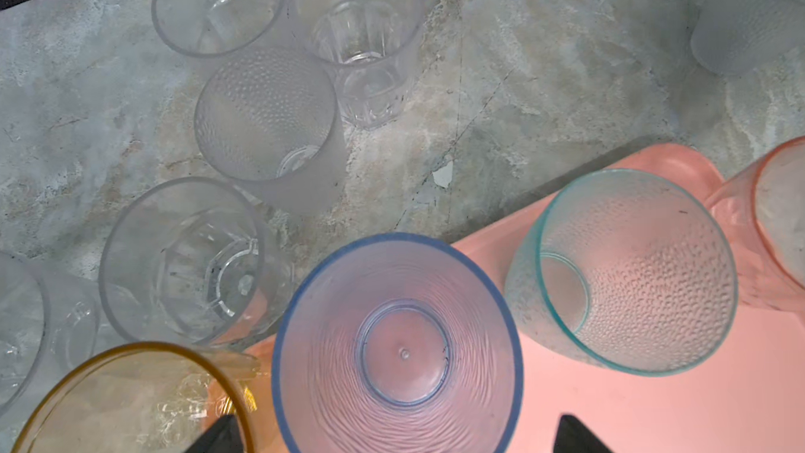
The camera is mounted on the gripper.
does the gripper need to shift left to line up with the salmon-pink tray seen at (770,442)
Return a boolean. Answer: false
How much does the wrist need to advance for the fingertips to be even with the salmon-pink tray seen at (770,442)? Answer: ~3.6 in
